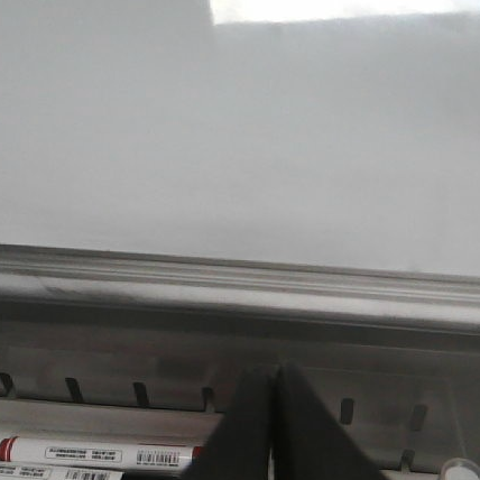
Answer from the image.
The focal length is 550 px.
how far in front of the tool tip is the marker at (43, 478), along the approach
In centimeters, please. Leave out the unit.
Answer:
14.5
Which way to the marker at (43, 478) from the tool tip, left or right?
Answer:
left
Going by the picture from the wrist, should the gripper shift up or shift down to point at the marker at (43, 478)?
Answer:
down
